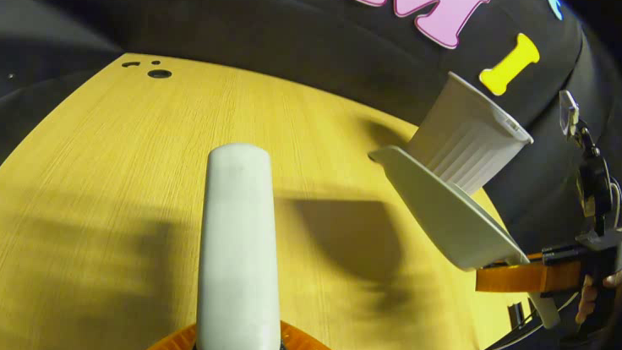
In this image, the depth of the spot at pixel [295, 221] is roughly 0.323 meters.
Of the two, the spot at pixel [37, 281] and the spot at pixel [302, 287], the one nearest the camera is the spot at pixel [37, 281].
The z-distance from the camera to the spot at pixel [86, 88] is 0.353 meters.
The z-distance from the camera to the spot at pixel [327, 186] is 0.402 meters.
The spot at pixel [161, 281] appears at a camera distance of 0.193 meters.
